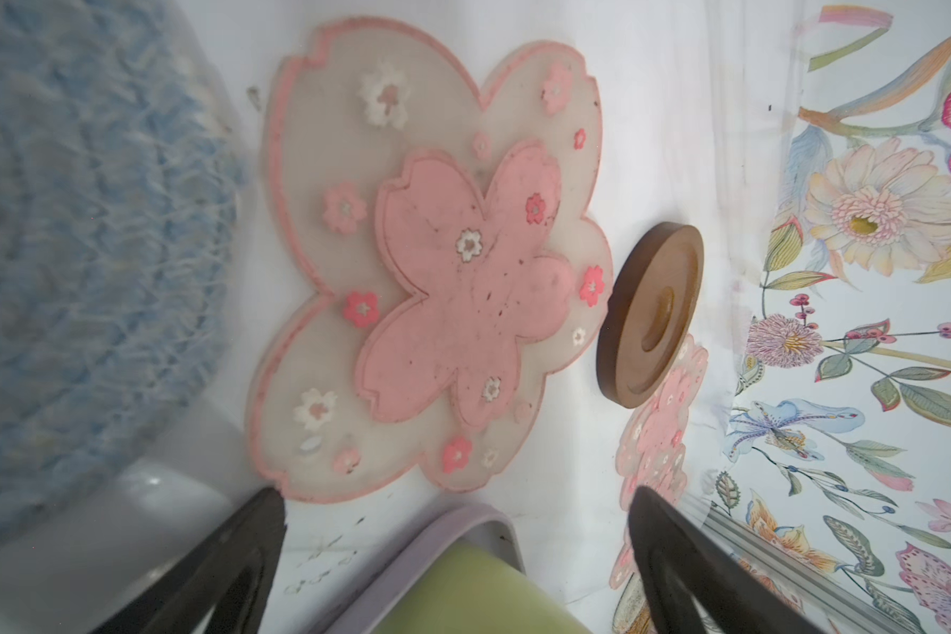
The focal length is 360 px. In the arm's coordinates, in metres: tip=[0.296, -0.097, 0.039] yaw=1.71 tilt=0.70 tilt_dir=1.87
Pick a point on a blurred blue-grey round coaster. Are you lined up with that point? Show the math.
Blurred blue-grey round coaster: pixel (61, 244)
Where the gripper would land if lowered vertically: (390, 445)
Offset right in the image ≈ -0.056 m
Offset up in the image ≈ 0.068 m
Image right, in the arm's axes = (cos(yaw), sin(yaw)) = (cos(1.71), sin(1.71)) = (-0.139, 0.990)
Image up, in the arm's axes = (-sin(yaw), cos(yaw)) = (-0.990, -0.139)
Move = offset right × image right + offset up × image up = -0.056 × (-0.139, 0.990) + 0.068 × (-0.990, -0.139) = (-0.060, -0.065) m
New position = tip + move = (0.296, -0.097) + (-0.060, -0.065) = (0.236, -0.162) m
Distance to move = √((-0.060)² + (-0.065)²) = 0.088 m
Lined up (within 0.02 m)? 0.088 ≥ 0.02, so no
